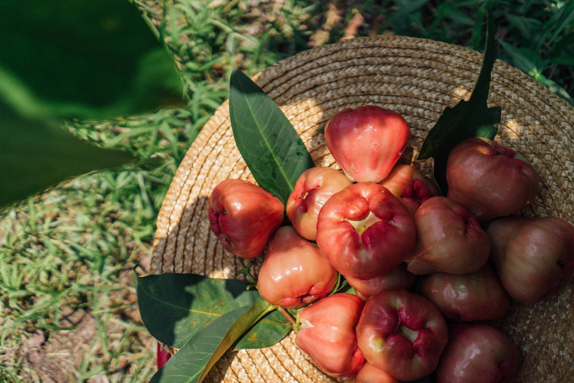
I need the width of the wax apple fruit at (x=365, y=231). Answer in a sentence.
The physical width of the wax apple fruit at (x=365, y=231) comes out to 5.5cm.

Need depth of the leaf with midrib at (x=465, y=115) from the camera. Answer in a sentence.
The leaf with midrib at (x=465, y=115) sits 33.5cm from the camera.

